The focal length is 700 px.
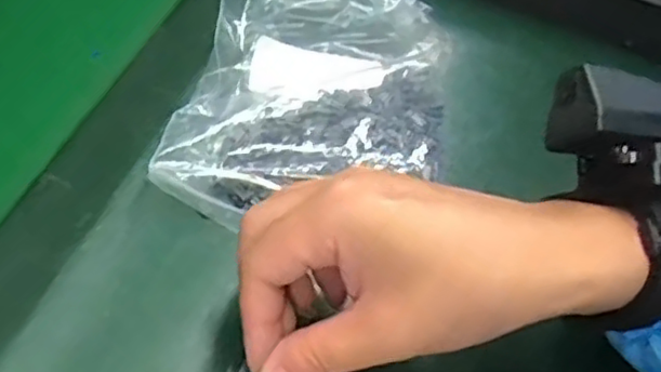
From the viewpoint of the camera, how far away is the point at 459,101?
1.387 feet

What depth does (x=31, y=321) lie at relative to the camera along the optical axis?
11.44 inches

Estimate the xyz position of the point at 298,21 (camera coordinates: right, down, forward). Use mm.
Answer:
(-19, -96, 403)

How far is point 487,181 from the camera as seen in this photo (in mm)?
395

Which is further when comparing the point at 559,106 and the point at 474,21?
the point at 474,21

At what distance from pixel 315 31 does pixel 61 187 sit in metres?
0.17

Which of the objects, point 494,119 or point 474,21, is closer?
point 494,119

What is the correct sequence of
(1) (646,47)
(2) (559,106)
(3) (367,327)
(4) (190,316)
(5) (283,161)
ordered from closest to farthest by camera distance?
(3) (367,327), (2) (559,106), (4) (190,316), (5) (283,161), (1) (646,47)

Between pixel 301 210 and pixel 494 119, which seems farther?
pixel 494 119

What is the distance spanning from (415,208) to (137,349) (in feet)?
0.45

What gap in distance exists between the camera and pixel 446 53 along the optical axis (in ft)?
1.43

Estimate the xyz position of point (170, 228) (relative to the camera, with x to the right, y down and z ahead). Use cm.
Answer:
(-7.6, 2.0, 33.1)

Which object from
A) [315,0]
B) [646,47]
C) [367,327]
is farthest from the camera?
[646,47]

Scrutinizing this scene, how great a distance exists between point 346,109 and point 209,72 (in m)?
0.08

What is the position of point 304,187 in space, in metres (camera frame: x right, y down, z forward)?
(-0.010, 0.001, 0.269)

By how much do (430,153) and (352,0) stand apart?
0.335 feet

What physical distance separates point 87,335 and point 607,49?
372 millimetres

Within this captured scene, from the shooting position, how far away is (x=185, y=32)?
0.41 meters

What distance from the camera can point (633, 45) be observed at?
472 millimetres

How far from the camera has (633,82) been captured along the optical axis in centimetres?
26.2

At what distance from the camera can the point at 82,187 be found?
33.5 cm

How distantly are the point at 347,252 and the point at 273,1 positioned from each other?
0.20 m

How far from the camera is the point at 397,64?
1.399 feet
